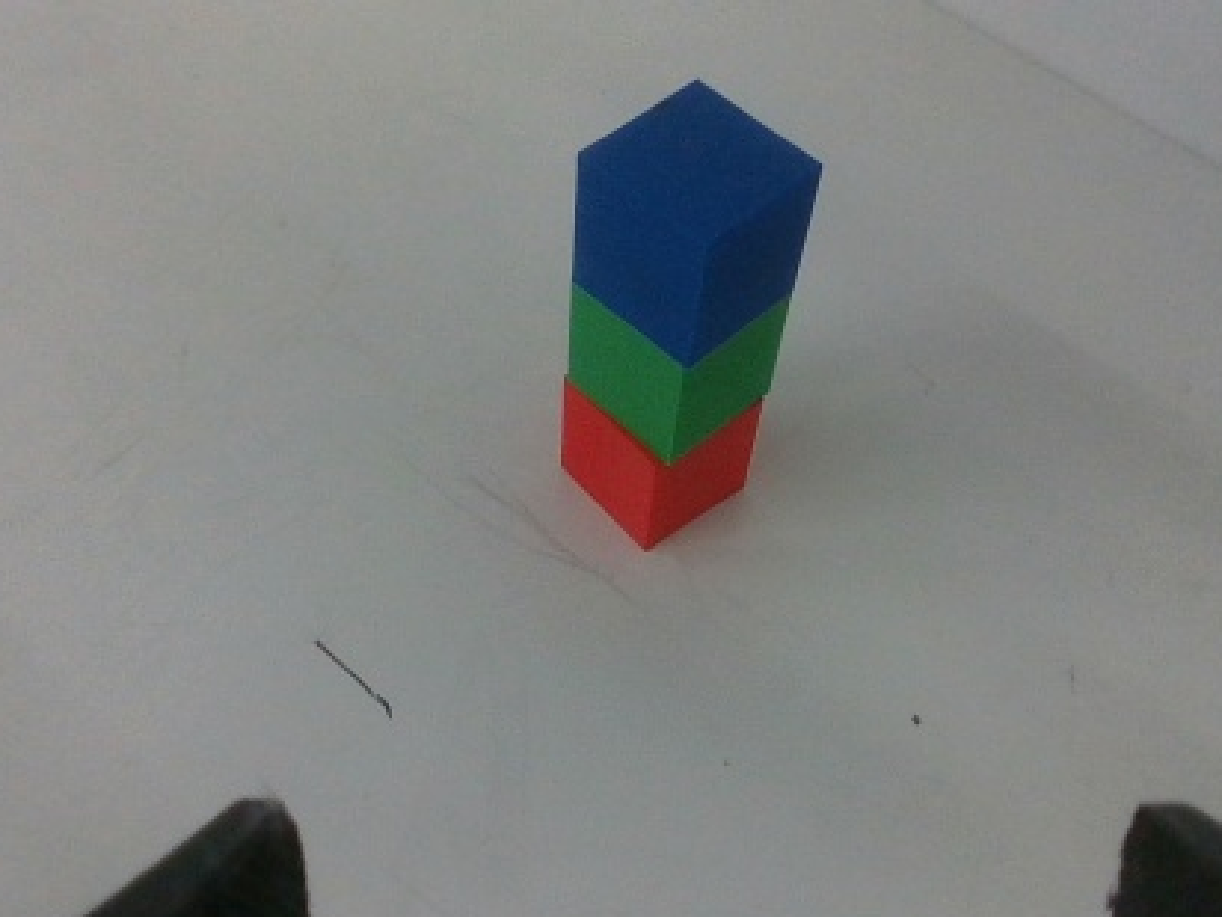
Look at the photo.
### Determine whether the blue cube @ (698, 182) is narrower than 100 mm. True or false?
true

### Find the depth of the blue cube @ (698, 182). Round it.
approx. 37 cm

